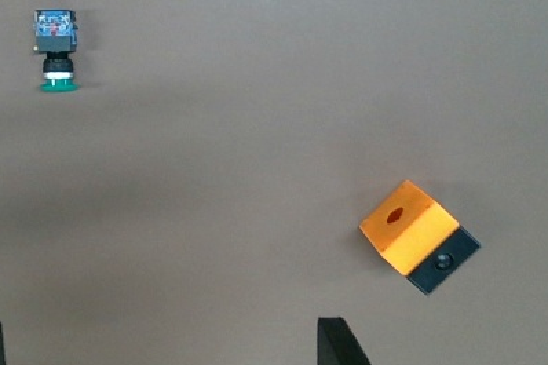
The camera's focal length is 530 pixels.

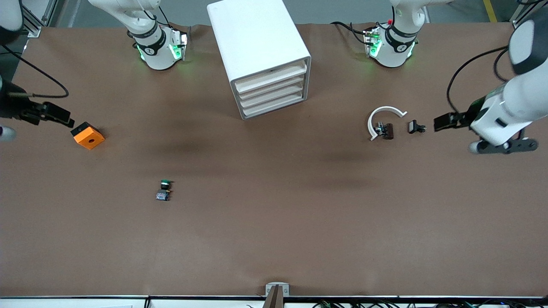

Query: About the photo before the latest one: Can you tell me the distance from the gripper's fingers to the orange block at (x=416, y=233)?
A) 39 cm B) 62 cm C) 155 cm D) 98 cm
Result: A
